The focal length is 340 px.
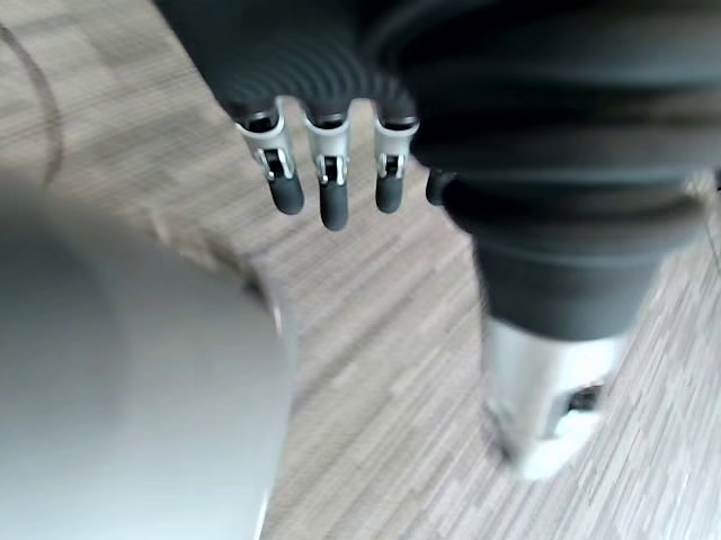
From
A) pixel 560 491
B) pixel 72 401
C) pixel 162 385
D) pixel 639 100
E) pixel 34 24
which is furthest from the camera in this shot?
pixel 560 491

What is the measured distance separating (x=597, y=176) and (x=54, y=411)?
7.85 inches

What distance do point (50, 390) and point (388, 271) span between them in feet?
1.98

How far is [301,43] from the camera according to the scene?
0.185 feet

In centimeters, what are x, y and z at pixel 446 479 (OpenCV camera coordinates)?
(17.8, 46.6, 78.4)

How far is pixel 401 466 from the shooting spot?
72.0 cm

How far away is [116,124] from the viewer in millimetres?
471

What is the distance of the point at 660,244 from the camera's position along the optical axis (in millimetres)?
52

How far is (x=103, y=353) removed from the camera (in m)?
0.16

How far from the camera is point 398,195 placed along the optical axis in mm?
175

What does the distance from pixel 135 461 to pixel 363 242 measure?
0.56 m

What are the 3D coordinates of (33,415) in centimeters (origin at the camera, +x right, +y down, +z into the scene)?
(-13.5, 5.5, 13.5)

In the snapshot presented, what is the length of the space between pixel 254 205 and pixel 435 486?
713 mm

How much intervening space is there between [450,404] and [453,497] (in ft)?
0.71

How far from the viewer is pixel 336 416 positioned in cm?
64.1

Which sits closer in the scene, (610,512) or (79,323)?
(79,323)

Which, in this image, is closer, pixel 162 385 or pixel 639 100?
pixel 639 100

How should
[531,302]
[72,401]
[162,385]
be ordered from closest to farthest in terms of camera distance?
[531,302]
[72,401]
[162,385]

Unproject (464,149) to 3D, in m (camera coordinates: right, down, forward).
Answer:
(0.017, -0.023, 0.061)

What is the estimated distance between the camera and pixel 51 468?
0.13 meters

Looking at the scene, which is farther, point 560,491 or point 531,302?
point 560,491

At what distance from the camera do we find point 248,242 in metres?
0.56

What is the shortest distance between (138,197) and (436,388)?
672mm
